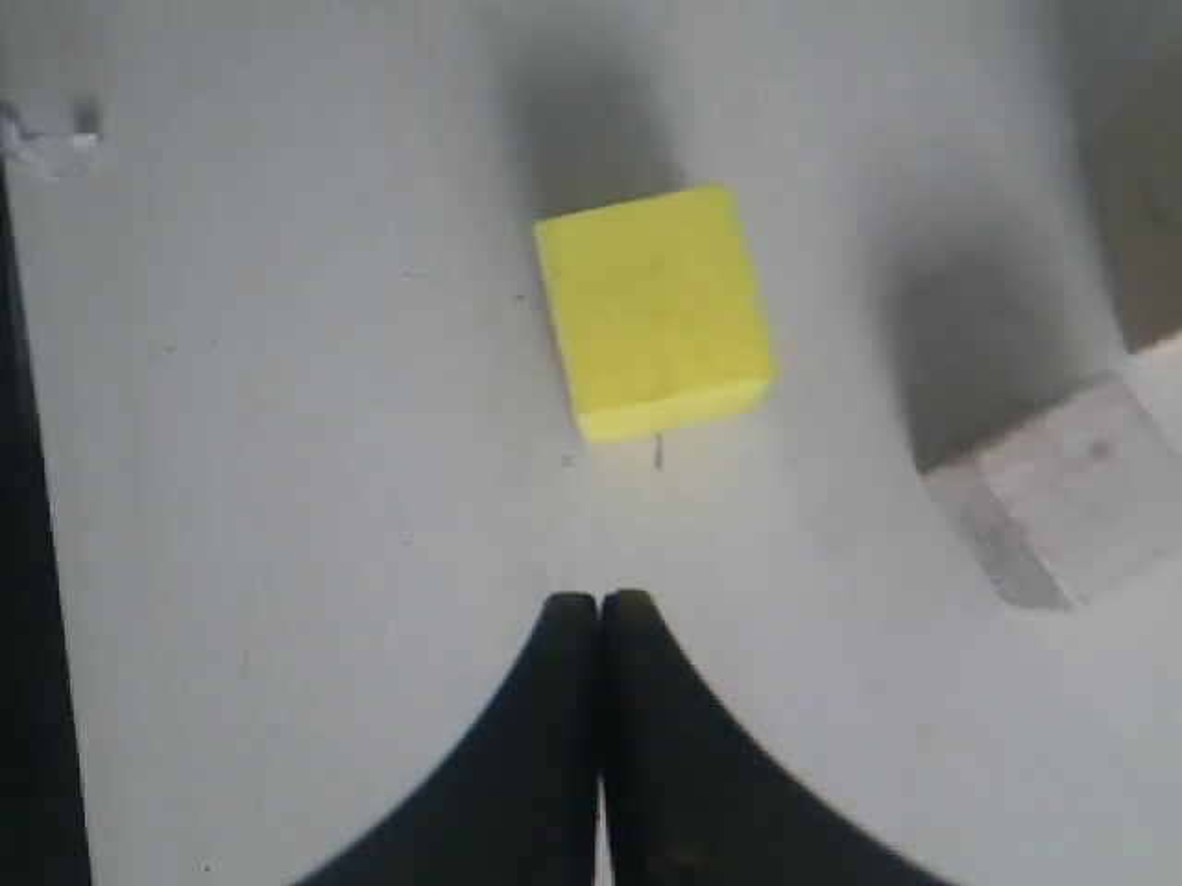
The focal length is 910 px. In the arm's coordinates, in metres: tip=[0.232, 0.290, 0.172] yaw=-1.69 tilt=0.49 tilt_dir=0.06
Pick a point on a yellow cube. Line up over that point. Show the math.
Yellow cube: pixel (654, 312)
Where the gripper would land: (634, 579)
Error right in the picture ≈ 0.006 m
Error up in the picture ≈ 0.080 m
Picture right, in the arm's axes = (cos(yaw), sin(yaw)) = (cos(-1.69), sin(-1.69)) = (-0.119, -0.993)
Picture up, in the arm's axes = (-sin(yaw), cos(yaw)) = (0.993, -0.119)
Move = error right × picture right + error up × picture up = 0.006 × (-0.119, -0.993) + 0.080 × (0.993, -0.119) = (0.079, -0.015) m
Target = tip + move = (0.232, 0.290) + (0.079, -0.015) = (0.311, 0.275) m
Length of the move = √(0.079² + (-0.015)²) = 0.080 m
Lined up to begin with (within 0.02 m)? 0.080 ≥ 0.02, so no
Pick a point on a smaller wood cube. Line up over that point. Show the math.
Smaller wood cube: pixel (1072, 488)
Where the gripper would land: (634, 579)
Error right in the picture ≈ 0.126 m
Error up in the picture ≈ 0.032 m
Picture right, in the arm's axes = (cos(yaw), sin(yaw)) = (cos(-1.69), sin(-1.69)) = (-0.119, -0.993)
Picture up, in the arm's axes = (-sin(yaw), cos(yaw)) = (0.993, -0.119)
Move = error right × picture right + error up × picture up = 0.126 × (-0.119, -0.993) + 0.032 × (0.993, -0.119) = (0.017, -0.129) m
Target = tip + move = (0.232, 0.290) + (0.017, -0.129) = (0.249, 0.161) m
Length of the move = √(0.017² + (-0.129)²) = 0.130 m
Lined up to begin with (within 0.02 m)? 0.130 ≥ 0.02, so no
